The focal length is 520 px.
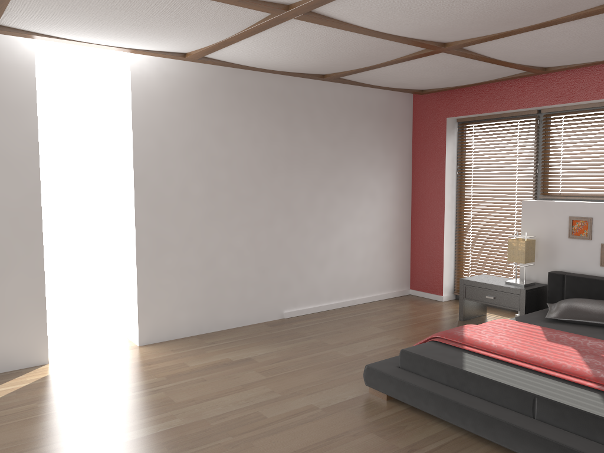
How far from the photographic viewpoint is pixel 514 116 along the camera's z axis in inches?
215

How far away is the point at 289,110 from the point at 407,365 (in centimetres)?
288

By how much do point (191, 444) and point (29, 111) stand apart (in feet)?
8.74

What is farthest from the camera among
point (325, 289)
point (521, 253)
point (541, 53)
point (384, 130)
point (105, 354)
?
point (384, 130)

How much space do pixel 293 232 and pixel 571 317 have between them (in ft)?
8.58

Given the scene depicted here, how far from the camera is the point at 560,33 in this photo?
11.2 ft

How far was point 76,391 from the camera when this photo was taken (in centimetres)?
348

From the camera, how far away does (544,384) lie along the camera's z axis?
9.15 feet

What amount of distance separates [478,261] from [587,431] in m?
3.52

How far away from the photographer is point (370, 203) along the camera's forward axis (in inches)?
235

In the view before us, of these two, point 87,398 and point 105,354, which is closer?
point 87,398

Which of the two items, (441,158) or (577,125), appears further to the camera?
(441,158)

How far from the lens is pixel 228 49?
3.85 metres

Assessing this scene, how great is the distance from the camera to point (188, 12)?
2.95 m

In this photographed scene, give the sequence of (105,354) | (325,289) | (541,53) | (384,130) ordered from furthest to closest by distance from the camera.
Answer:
(384,130) → (325,289) → (105,354) → (541,53)

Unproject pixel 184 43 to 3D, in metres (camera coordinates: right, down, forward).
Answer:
(-0.82, -1.27, 3.65)

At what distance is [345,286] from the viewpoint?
582 cm

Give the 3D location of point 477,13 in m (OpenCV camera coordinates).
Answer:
(0.97, -1.18, 2.89)

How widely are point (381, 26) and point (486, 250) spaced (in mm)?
3305

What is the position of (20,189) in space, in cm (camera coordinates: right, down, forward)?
(-206, -27, 383)

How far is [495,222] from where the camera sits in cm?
567

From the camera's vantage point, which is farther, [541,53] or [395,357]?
[541,53]

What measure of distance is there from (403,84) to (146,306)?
3171mm
